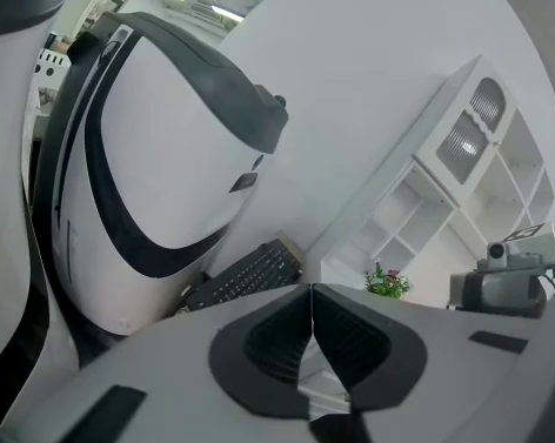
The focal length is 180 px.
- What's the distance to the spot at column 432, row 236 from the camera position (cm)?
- 51.1 cm, roughly.
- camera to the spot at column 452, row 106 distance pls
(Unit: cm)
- Roughly 35.4 cm from the viewpoint.
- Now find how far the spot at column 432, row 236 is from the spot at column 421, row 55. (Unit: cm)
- Roughly 91.1 cm.
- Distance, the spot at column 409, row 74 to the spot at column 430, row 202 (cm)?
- Around 64.3 cm.
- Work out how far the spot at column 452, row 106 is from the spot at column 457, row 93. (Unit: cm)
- It's about 7.3 cm.
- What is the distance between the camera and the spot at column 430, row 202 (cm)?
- It's 60.0 cm away.
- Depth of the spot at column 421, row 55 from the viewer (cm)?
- Maybe 47.0 cm.
